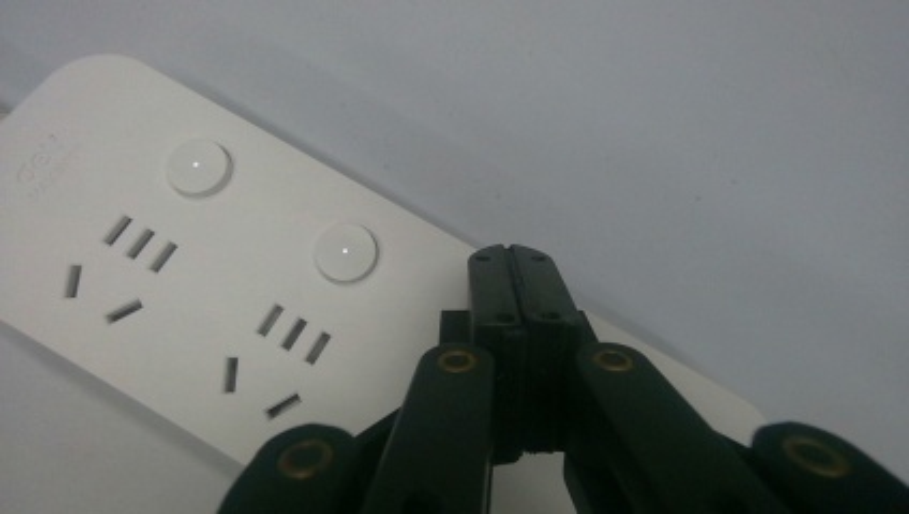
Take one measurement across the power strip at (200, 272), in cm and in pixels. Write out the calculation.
True size ~ 6.5 cm
Edges: (133, 394), (276, 138)
Apparent size = sqrt((276 - 133)**2 + (394 - 138)**2) = 293 px
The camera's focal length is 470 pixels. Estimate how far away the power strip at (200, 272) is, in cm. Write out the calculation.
Distance from the camera = focal length * true size / apparent size = 470 * 6.5 / 293 = 10.4 cm
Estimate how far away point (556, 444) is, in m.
0.08
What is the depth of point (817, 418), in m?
0.14
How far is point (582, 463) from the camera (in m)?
0.07
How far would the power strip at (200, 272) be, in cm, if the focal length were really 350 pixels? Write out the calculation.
Distance from the camera = focal length * true size / apparent size = 350 * 6.5 / 293 = 7.8 cm
